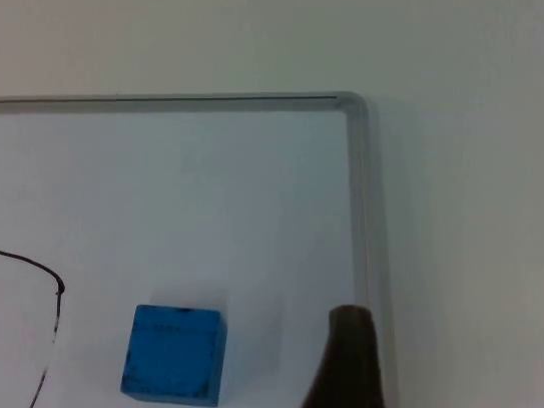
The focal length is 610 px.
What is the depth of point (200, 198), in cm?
45.3
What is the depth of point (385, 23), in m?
0.530
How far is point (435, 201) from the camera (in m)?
0.450
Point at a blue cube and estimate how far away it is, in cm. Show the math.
Position in the image: (174, 352)
Edge pixels: (127, 350), (224, 359)
Span in pixels = √((224 − 127)² + (359 − 350)²) = 97 px
True span ≈ 6.0 cm
Depth = focal length × true span ÷ span in pixels = 610 × 6.0 ÷ 97 = 37.7 cm
